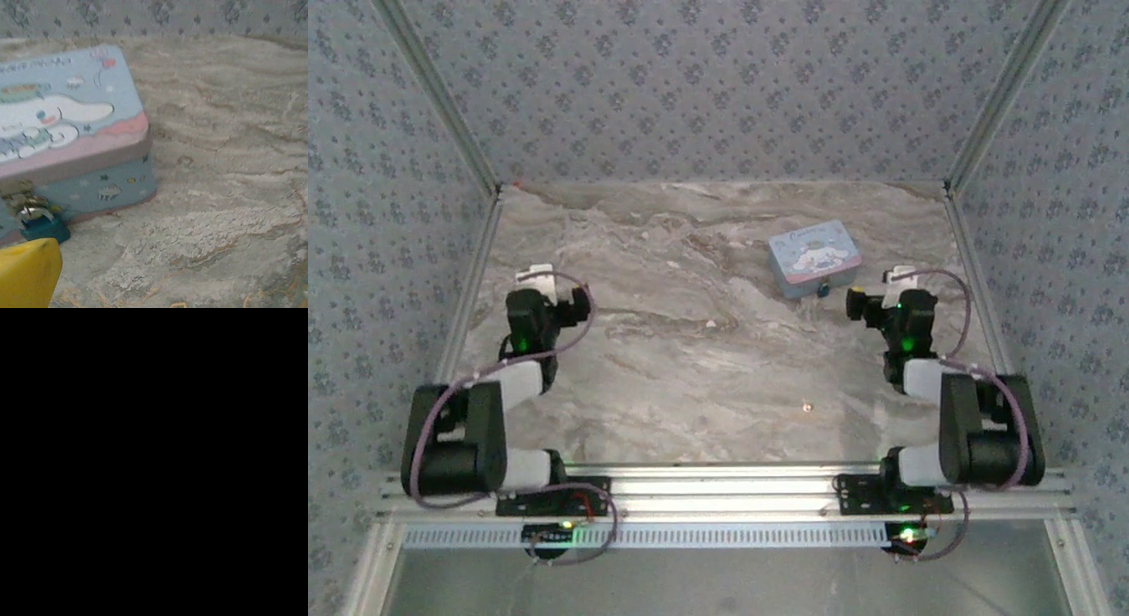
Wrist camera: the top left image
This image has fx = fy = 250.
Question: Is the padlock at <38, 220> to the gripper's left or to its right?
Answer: left

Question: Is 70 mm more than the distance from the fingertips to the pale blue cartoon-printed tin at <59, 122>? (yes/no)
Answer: no

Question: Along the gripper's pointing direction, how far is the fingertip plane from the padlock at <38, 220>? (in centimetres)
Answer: 6.4 cm

